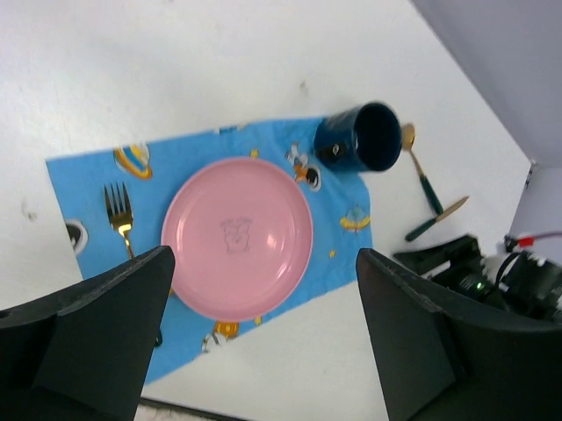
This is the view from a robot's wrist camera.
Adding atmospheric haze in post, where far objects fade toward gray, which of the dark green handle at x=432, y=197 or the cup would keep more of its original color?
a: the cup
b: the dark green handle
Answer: a: the cup
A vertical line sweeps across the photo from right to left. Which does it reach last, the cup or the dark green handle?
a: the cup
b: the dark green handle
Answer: a: the cup
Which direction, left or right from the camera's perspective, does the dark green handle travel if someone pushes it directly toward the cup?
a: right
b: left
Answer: b: left
